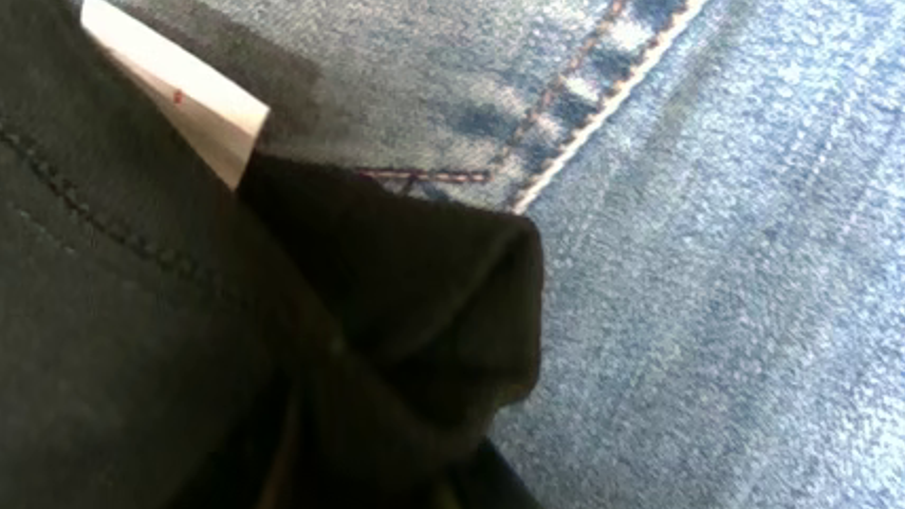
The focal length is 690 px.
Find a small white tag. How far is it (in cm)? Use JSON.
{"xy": [216, 112], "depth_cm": 8.8}
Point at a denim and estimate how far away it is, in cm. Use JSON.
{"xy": [785, 212], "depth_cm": 8.7}
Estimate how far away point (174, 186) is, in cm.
8.9
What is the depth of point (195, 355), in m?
0.09
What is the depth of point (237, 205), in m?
0.09
